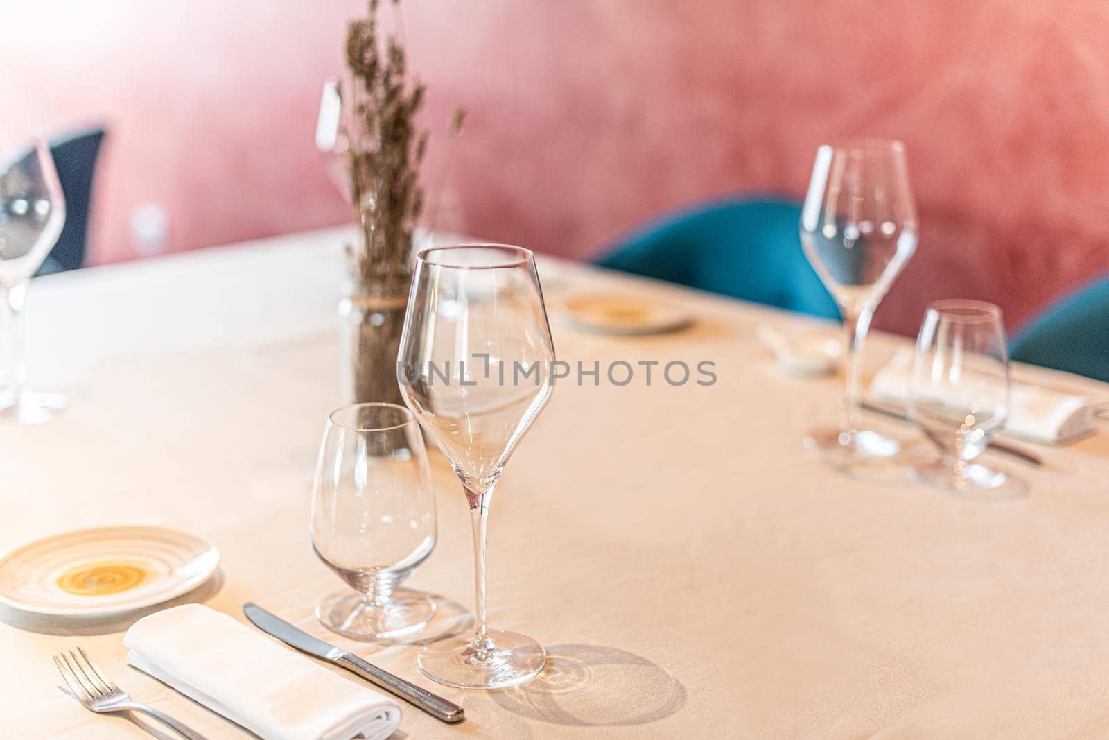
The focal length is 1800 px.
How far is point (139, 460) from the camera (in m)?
1.314
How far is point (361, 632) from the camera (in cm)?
108.0
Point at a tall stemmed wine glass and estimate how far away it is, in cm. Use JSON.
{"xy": [477, 414], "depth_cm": 100.2}
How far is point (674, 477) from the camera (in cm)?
129.4
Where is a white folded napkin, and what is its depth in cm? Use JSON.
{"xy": [1024, 405], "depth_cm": 137.5}
